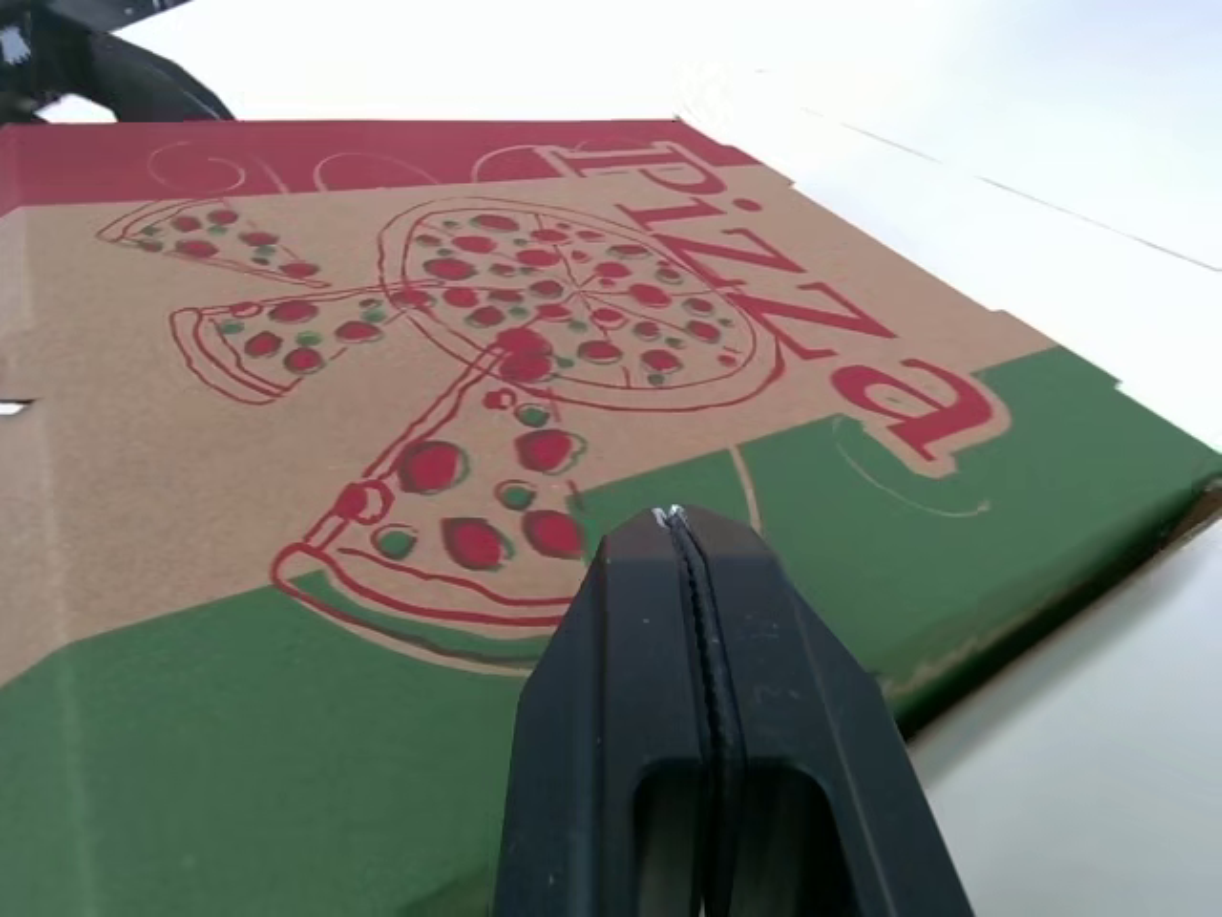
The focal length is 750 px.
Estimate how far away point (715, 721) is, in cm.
6.1
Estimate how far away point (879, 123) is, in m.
0.360
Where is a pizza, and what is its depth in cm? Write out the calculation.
Location: (596, 323)
Endpoints: (380, 273), (771, 341)
Apparent size = √((771 − 380)² + (341 − 273)²) = 397 px
Real size ≈ 9.3 cm
Depth = focal length × real size ÷ apparent size = 750 × 9.3 ÷ 397 = 17.6 cm
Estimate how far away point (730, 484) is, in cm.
13.7
